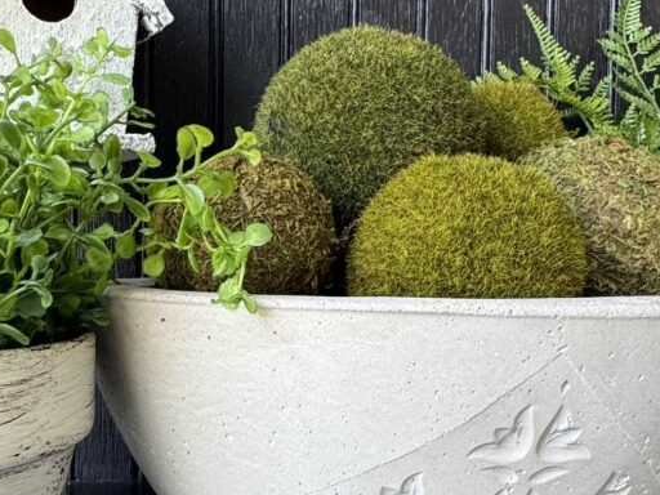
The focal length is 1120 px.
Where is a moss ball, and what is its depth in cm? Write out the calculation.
Location: (465, 233)
Endpoints: (355, 233), (579, 231)
Size in the image = √((579 − 355)² + (233 − 231)²) = 224 px
Actual size ≈ 8.6 cm
Depth = focal length × actual size ÷ size in the image = 1120 × 8.6 ÷ 224 = 43.0 cm
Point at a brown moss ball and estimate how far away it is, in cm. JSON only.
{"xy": [627, 214], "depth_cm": 47.1}
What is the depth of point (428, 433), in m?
0.412
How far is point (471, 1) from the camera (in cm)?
72.7
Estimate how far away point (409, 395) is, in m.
0.410
